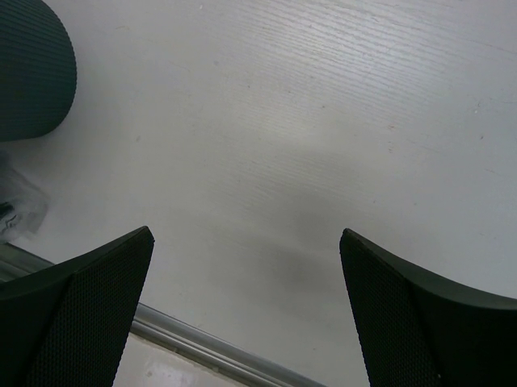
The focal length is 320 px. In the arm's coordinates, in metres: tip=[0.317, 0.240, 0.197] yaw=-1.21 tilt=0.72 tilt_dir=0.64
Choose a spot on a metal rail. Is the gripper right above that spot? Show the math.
Metal rail: at (201, 343)
Where the gripper would land: (295, 180)
Gap right in the image ≈ -0.114 m
Gap up in the image ≈ -0.212 m
Image right, in the arm's axes = (cos(yaw), sin(yaw)) = (cos(-1.21), sin(-1.21)) = (0.353, -0.936)
Image up, in the arm's axes = (-sin(yaw), cos(yaw)) = (0.936, 0.353)
Move = gap right * image right + gap up * image up = -0.114 * (0.353, -0.936) + (-0.212) * (0.936, 0.353) = (-0.239, 0.032) m
New position = tip + move = (0.317, 0.240) + (-0.239, 0.032) = (0.078, 0.272) m
Length of the move = sqrt((-0.239)^2 + 0.032^2) = 0.241 m
Lined up (within 0.02 m)? 0.241 >= 0.02, so no
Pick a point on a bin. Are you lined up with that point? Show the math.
Bin: at (32, 65)
Where the gripper would land: (295, 180)
Gap right in the image ≈ -0.245 m
Gap up in the image ≈ 0.110 m
Image right, in the arm's axes = (cos(yaw), sin(yaw)) = (cos(-1.21), sin(-1.21)) = (0.353, -0.936)
Image up, in the arm's axes = (-sin(yaw), cos(yaw)) = (0.936, 0.353)
Move = gap right * image right + gap up * image up = -0.245 * (0.353, -0.936) + 0.110 * (0.936, 0.353) = (0.016, 0.268) m
New position = tip + move = (0.317, 0.240) + (0.016, 0.268) = (0.333, 0.508) m
Length of the move = sqrt(0.016^2 + 0.268^2) = 0.268 m
Lined up (within 0.02 m)? 0.268 >= 0.02, so no
